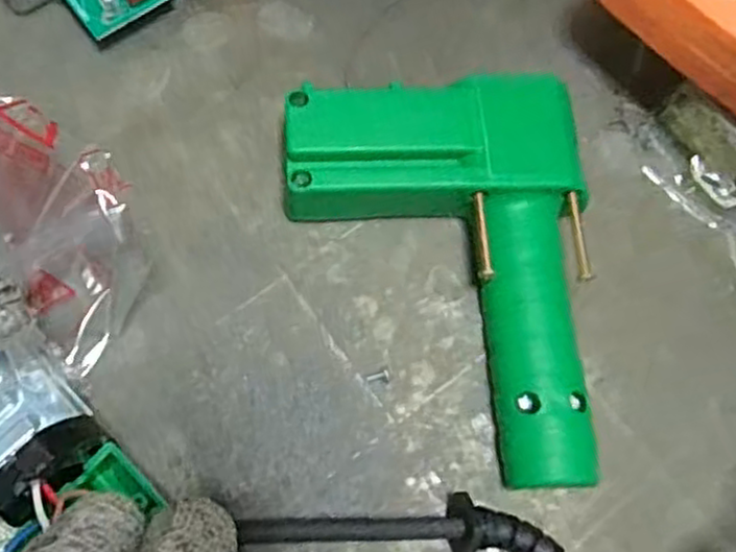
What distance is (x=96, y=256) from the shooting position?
0.271 meters

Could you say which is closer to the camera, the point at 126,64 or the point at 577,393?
the point at 577,393

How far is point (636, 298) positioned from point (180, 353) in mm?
174

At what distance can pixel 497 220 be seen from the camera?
0.901 feet

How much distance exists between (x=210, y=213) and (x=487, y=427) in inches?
5.17

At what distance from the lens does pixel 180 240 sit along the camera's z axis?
11.17 inches

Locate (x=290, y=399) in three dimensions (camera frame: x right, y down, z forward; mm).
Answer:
(-28, 44, 271)

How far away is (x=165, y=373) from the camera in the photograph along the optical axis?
0.878 feet

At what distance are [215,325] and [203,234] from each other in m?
0.037

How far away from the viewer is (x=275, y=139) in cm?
29.9

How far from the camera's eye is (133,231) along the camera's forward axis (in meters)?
0.279

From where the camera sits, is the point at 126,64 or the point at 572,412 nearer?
the point at 572,412

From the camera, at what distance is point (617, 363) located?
0.936 ft

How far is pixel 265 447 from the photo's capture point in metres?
0.264

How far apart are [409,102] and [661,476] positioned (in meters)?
0.161

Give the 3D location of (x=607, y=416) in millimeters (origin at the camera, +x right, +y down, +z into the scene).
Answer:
(85, 50, 279)

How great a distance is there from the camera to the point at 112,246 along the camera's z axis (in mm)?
274

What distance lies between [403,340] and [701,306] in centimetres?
11.6

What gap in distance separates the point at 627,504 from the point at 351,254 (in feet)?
0.431

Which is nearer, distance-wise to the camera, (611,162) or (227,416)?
(227,416)

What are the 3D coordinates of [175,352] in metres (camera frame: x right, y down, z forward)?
(-0.071, 0.028, 0.271)
